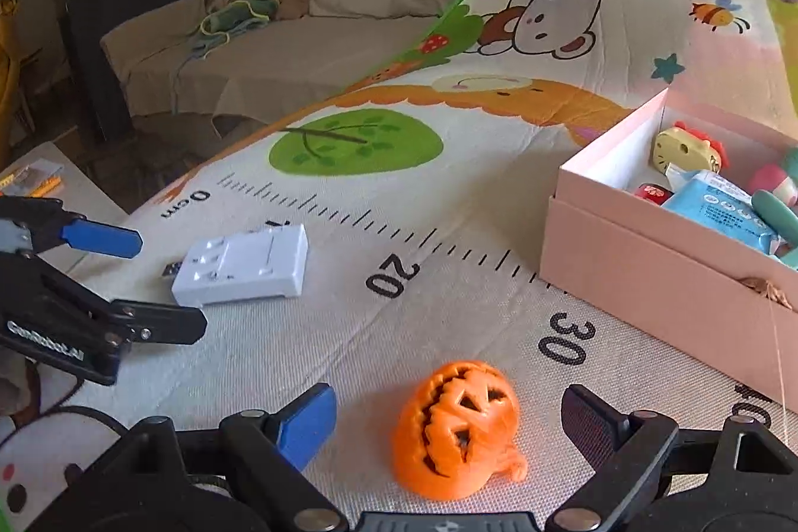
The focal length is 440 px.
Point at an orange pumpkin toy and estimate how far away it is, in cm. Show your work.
Position in the image: (456, 432)
Edge pixels: (393, 439), (519, 422)
Apparent size = sqrt((519 - 393)**2 + (439 - 422)**2) = 127 px
Physical size ~ 4.6 cm
Distance = focal length * physical size / apparent size = 440 * 4.6 / 127 = 15.9 cm
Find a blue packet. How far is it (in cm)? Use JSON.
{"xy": [706, 198], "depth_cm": 21.2}
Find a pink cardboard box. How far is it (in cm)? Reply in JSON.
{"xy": [637, 260], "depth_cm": 18.9}
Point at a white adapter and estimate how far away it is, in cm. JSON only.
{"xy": [245, 266], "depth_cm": 22.9}
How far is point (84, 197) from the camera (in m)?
0.608
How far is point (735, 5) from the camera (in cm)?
38.3
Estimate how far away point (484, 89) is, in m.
0.478
